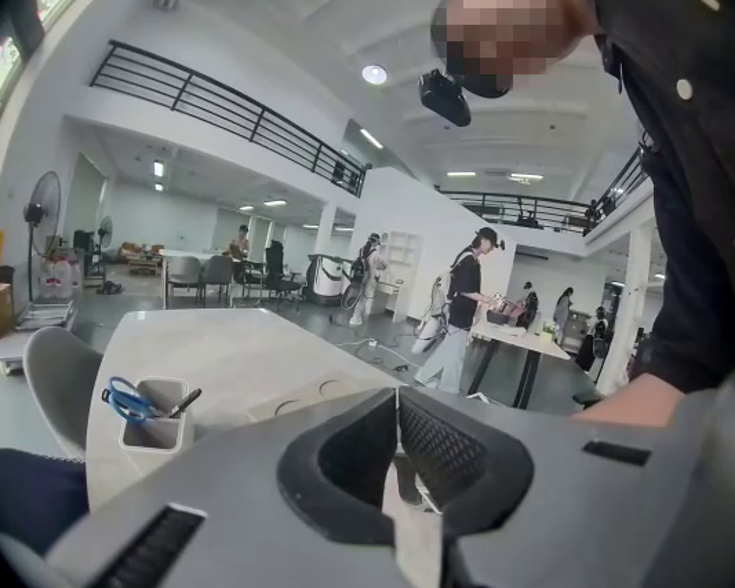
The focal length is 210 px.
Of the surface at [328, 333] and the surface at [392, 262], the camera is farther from the surface at [392, 262].
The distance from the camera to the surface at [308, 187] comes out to 13 feet.
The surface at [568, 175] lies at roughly 14 feet from the camera.
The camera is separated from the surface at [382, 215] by 15 feet.
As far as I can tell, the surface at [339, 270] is 14 feet from the camera.
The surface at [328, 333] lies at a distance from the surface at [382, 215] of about 10 feet.
